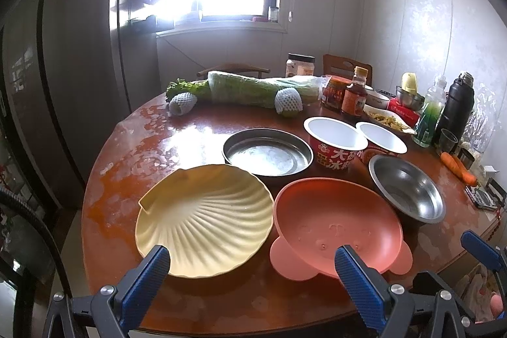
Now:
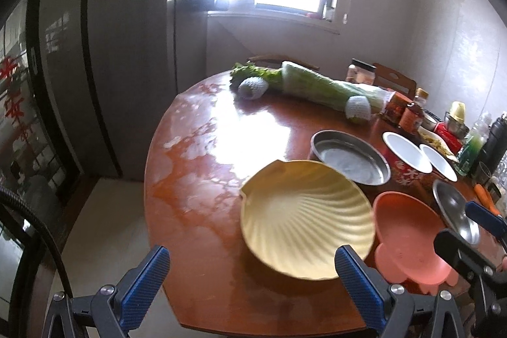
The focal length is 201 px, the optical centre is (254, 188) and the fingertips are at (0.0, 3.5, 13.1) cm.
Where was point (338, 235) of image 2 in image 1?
[236, 232]
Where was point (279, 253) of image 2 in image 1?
[175, 256]
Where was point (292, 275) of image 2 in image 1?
[184, 276]
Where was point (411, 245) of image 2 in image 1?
[341, 233]
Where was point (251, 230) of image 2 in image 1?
[148, 237]
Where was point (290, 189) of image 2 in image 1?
[194, 194]
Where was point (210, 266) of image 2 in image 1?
[121, 270]
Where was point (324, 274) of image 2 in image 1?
[215, 271]
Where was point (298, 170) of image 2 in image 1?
[202, 175]
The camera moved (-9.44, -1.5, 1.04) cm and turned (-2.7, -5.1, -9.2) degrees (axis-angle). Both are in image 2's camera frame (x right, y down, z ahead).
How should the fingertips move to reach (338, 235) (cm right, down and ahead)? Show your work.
In image 1: (236, 232)
Lens distortion: too large to triangulate
Depth by eye ~ 19.6 cm
Right of the camera ~ 9.0 cm
Down from the camera ~ 5.0 cm
Offset = (right, down, depth) - fingertips = (9.0, 5.0, 19.6) - (0.0, 3.5, 13.1) = (9.0, 1.5, 6.5) cm
If I closed now, would that point be between the fingertips? no
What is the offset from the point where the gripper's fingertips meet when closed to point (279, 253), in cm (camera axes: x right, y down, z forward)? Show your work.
In image 1: (175, 256)
Lens distortion: too large to triangulate
Depth by eye ~ 17.5 cm
Right of the camera ~ 2.3 cm
Down from the camera ~ 5.9 cm
Offset = (right, down, depth) - fingertips = (2.3, 5.9, 17.5) - (0.0, 3.5, 13.1) = (2.3, 2.4, 4.4) cm
If I closed now, would that point be between the fingertips? no
